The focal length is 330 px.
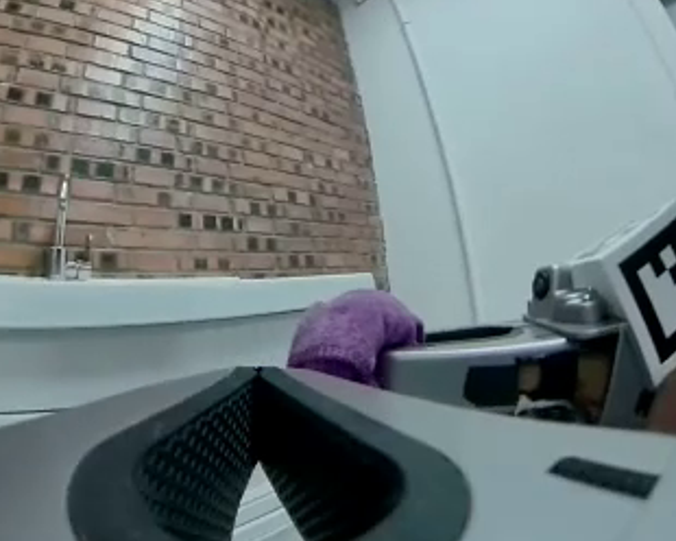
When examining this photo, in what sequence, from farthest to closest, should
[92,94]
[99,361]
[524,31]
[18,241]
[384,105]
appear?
1. [384,105]
2. [524,31]
3. [92,94]
4. [18,241]
5. [99,361]

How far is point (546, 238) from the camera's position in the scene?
48.39 inches

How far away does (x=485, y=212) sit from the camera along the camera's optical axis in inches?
53.56

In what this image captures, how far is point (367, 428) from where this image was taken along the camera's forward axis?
0.261 feet

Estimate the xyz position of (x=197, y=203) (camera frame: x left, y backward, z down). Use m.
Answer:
(0.414, -0.902, -0.194)

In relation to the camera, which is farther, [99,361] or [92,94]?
[92,94]

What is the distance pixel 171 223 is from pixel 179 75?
0.517 meters

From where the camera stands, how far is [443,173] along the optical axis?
145.5 centimetres

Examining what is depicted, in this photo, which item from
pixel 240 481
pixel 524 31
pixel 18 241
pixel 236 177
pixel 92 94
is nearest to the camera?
pixel 240 481

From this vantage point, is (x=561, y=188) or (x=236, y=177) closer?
(x=236, y=177)

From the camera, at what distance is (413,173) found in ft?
5.084

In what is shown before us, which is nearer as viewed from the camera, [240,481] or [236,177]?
[240,481]

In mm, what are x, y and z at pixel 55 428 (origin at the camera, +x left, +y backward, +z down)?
(62, -57, 41)

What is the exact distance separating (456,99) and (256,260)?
3.745 feet

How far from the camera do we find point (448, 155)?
142.5cm

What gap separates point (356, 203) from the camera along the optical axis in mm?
1523

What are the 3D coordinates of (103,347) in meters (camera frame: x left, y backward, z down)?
(0.260, -0.316, 0.099)

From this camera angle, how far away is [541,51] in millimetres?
1133

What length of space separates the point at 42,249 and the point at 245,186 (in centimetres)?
65.4

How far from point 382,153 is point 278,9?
0.900 meters

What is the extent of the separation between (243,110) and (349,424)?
1.206 metres

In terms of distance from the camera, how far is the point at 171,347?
37.9 centimetres

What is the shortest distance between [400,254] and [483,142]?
2.046 feet
